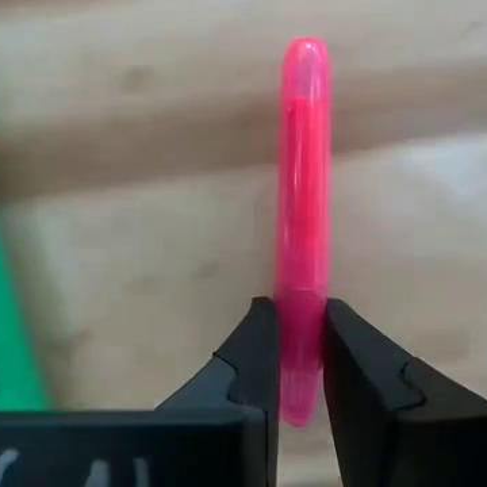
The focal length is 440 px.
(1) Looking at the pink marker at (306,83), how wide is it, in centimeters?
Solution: About 1.1 cm across.
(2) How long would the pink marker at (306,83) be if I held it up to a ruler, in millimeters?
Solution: It's 88 mm long.
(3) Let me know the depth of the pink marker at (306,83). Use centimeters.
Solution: Looks like 8.8 cm.
